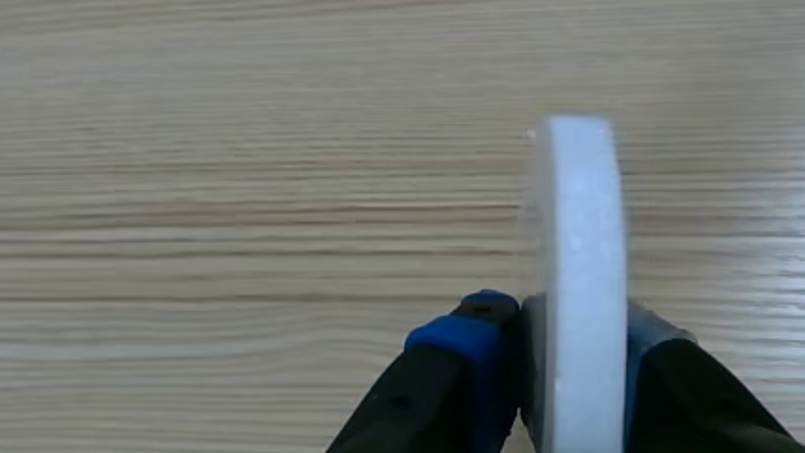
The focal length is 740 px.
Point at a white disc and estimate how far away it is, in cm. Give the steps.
Location: (578, 185)
Opposite edges: (545, 362), (626, 365)
Size in pixels = √((626 − 545)² + (365 − 362)²) = 81 px
True size ≈ 1.2 cm
Distance = focal length × true size / size in pixels = 740 × 1.2 / 81 = 11.0 cm
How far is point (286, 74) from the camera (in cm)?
21.8
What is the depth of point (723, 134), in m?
0.191
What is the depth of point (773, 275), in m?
0.177
